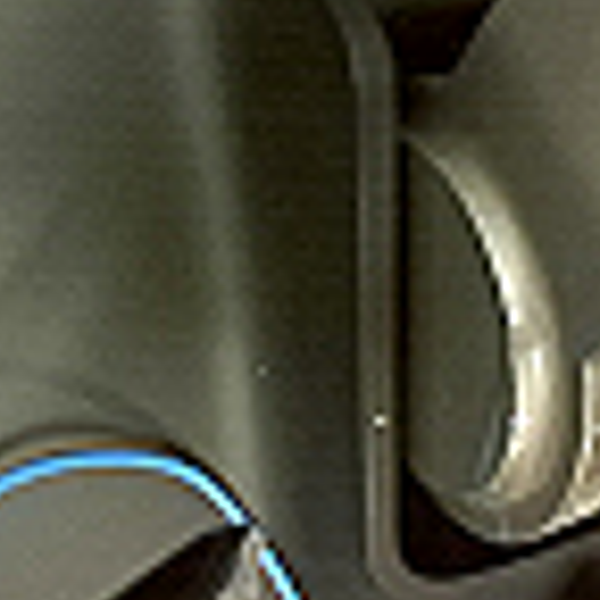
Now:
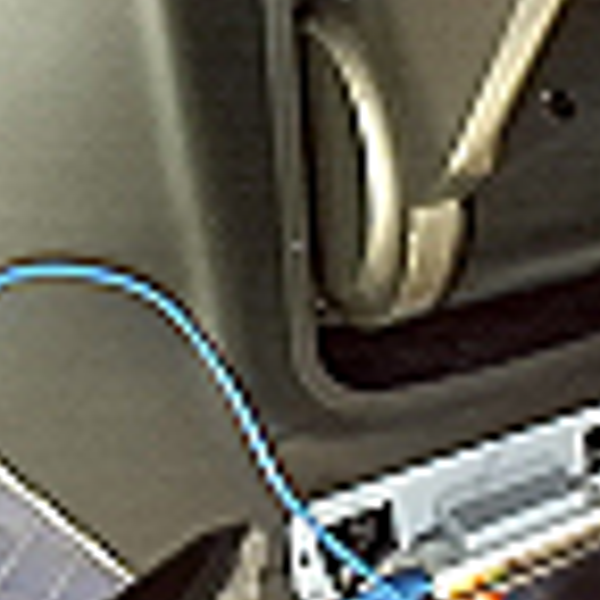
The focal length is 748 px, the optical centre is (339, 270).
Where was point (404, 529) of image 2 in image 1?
out of view
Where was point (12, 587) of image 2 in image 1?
out of view
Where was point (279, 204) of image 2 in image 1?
[361, 366]
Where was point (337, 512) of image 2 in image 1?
out of view
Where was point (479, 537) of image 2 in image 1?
out of view
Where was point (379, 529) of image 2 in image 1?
out of view
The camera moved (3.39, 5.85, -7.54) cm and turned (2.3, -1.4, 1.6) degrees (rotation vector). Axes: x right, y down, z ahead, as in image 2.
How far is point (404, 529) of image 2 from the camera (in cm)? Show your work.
In image 1: out of view, so can't triangulate
Estimated depth ≈ 36.4 cm
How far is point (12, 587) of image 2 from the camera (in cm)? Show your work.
In image 1: out of view, so can't triangulate
Estimated depth ≈ 65.6 cm
